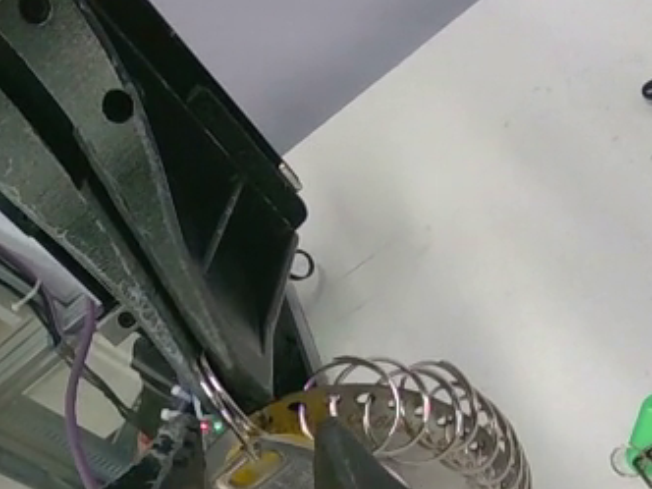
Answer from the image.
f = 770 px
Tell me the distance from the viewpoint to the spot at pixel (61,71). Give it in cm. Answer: About 19.0 cm.
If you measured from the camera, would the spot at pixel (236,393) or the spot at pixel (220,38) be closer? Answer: The spot at pixel (236,393).
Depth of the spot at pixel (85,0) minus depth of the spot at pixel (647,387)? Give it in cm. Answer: About -24.5 cm.
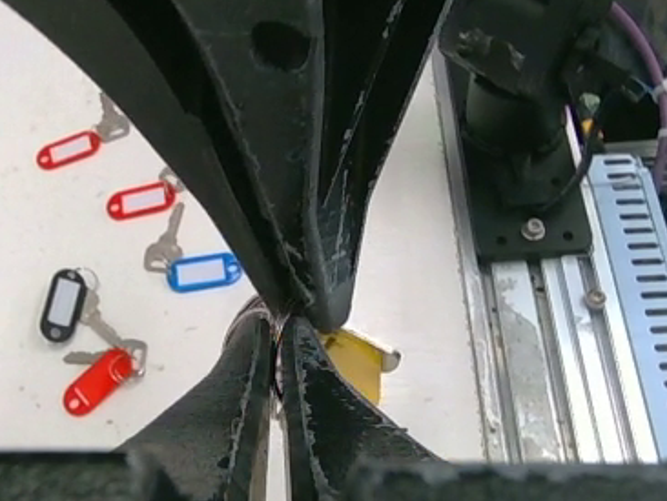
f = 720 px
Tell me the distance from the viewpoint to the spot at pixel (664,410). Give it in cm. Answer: About 40.1 cm.
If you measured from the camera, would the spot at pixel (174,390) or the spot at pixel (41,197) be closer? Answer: The spot at pixel (174,390).
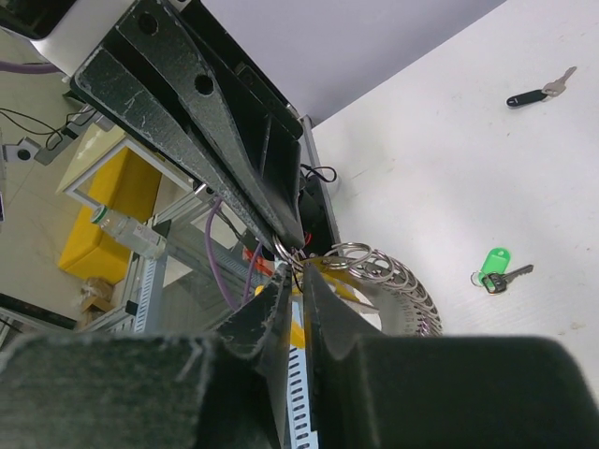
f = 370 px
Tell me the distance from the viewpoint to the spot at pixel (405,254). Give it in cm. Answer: About 48.0 cm.
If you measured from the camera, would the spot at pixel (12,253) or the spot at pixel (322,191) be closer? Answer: The spot at pixel (322,191).
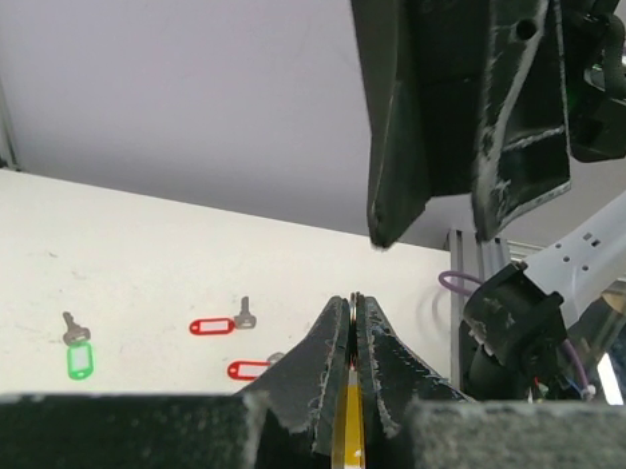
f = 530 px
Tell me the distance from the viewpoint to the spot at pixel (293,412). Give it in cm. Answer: About 7.0 cm.
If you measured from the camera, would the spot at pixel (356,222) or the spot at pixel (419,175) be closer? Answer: The spot at pixel (419,175).
